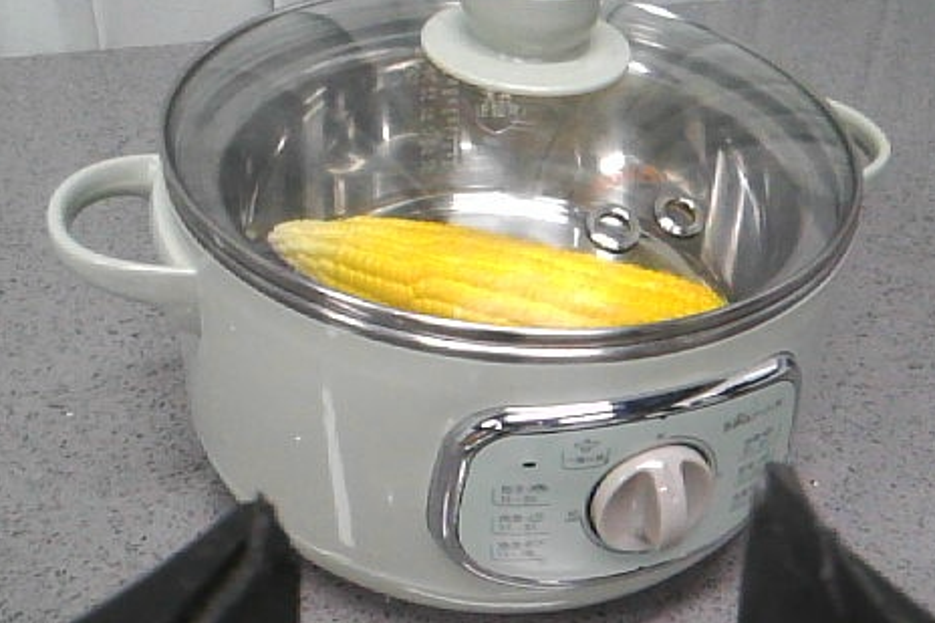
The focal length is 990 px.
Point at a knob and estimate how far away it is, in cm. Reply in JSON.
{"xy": [655, 494], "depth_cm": 29.0}
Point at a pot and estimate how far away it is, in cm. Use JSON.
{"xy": [446, 460], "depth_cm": 28.0}
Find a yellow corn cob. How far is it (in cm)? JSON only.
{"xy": [464, 273], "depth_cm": 32.0}
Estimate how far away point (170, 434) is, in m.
0.411
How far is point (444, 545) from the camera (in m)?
0.299
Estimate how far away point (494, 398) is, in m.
0.270
